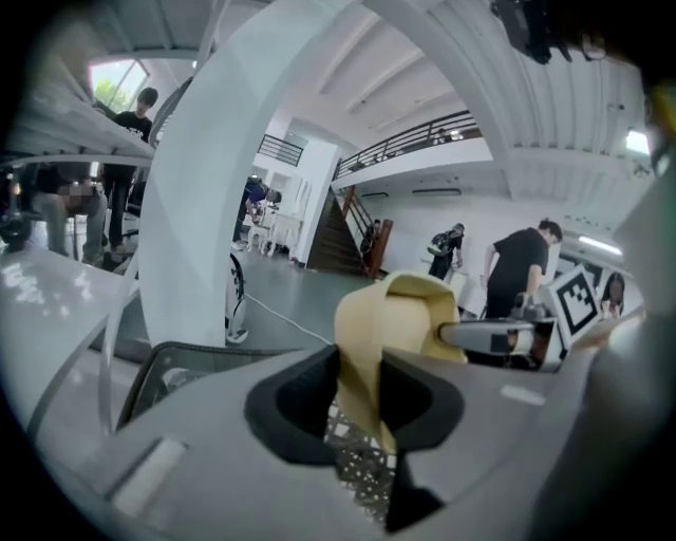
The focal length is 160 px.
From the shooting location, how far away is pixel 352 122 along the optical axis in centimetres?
519.3

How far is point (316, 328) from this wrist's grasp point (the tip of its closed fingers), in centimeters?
95.3

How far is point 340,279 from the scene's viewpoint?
2.355m

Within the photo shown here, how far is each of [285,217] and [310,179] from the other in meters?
1.116

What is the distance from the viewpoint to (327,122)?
4870 millimetres

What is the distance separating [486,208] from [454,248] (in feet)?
4.005

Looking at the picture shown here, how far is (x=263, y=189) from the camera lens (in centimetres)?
226.9

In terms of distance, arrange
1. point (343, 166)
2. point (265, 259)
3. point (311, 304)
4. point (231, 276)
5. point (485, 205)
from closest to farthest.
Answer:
point (231, 276) < point (311, 304) < point (265, 259) < point (485, 205) < point (343, 166)

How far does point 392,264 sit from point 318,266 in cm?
237.0

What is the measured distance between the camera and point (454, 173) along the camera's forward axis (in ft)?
8.283

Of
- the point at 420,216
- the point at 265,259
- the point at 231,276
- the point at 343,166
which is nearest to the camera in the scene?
the point at 231,276

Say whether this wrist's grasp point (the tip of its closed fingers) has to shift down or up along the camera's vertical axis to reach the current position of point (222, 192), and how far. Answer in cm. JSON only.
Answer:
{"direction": "up", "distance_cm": 22.7}

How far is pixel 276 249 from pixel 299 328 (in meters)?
2.384

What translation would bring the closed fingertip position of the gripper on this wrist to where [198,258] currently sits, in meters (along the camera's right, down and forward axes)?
(-0.350, -0.082, 0.187)

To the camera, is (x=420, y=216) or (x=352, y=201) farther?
(x=352, y=201)

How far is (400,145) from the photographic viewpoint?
10.191 ft

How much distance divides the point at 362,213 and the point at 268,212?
271.7 centimetres

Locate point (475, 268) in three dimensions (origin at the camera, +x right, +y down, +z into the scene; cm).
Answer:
(256.9, -3.4, 260.9)

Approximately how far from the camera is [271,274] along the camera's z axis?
168.5 centimetres

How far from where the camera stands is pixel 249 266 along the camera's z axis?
1671 millimetres

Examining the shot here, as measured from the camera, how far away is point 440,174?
9.103ft

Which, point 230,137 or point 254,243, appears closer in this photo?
point 230,137

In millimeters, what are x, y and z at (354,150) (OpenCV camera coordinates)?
(439, -5234, 5989)

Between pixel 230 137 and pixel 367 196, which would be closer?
pixel 230 137

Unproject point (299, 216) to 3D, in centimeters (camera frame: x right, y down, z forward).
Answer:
(-78.3, -95.6, 265.5)

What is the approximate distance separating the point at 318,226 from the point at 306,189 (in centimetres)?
105.5

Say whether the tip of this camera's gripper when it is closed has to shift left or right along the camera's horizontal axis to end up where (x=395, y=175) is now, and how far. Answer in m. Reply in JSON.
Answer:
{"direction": "right", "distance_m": 1.127}
